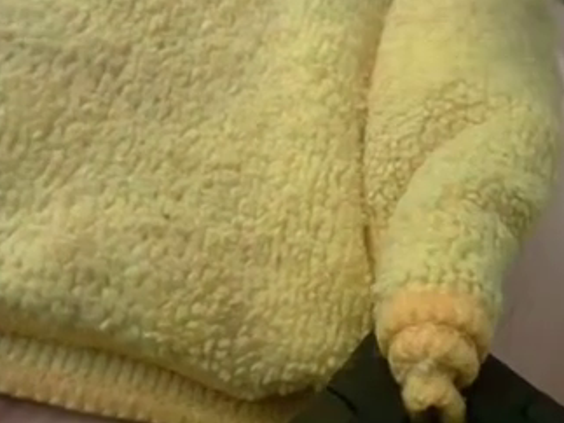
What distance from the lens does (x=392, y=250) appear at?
97mm

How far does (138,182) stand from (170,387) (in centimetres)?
3.6

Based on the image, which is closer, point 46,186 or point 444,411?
point 444,411

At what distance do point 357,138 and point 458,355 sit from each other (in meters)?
0.06

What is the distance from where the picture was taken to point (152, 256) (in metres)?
0.10

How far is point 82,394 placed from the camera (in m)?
0.09

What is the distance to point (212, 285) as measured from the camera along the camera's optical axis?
3.94 inches

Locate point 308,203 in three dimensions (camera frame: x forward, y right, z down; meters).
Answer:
(0.112, 0.006, -0.001)

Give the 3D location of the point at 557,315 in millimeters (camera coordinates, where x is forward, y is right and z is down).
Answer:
(115, 60, 23)

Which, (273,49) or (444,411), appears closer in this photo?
(444,411)

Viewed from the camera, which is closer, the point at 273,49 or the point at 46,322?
the point at 46,322

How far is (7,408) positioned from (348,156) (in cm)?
7.4

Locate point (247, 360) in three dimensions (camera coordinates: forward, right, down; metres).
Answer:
(0.095, -0.006, 0.025)

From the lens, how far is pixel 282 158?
116mm

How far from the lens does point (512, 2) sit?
0.13m

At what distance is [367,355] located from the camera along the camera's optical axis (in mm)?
84

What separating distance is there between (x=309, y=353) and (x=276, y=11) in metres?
0.08

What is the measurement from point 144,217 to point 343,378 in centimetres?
4.7

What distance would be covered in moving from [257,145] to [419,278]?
46 mm

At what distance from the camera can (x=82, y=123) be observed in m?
0.11

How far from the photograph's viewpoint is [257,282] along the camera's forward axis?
0.10m
